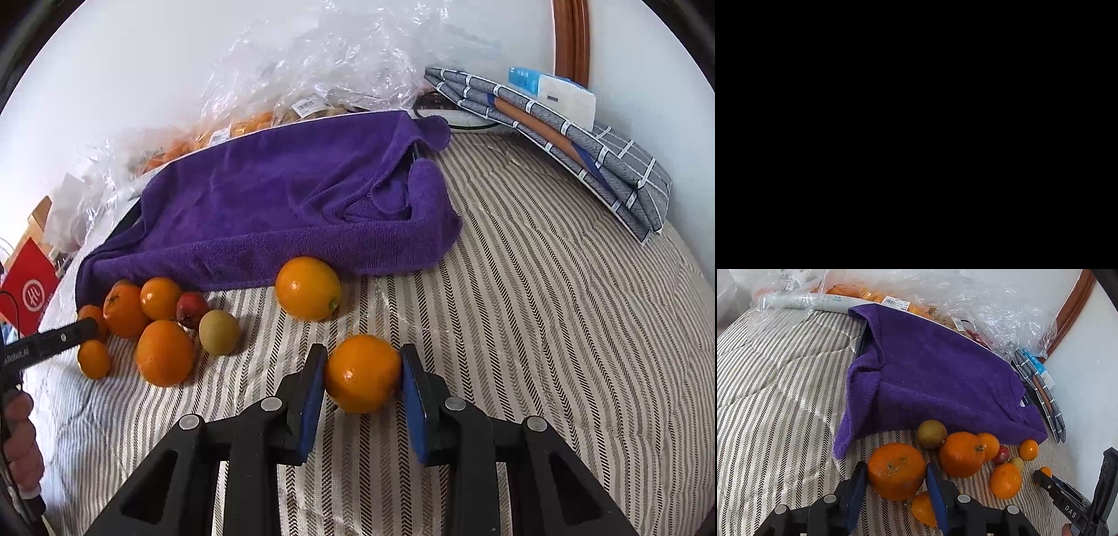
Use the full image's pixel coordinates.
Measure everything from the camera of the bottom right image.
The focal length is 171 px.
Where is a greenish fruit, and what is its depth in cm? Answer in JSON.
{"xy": [931, 433], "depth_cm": 14.2}
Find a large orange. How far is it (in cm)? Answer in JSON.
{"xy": [896, 470], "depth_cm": 10.5}
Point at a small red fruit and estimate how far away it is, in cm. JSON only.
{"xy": [1001, 454], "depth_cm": 16.7}
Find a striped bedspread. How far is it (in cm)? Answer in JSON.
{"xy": [760, 424], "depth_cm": 11.0}
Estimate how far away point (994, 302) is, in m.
0.299
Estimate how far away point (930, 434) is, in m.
0.142
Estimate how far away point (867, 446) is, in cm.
13.8
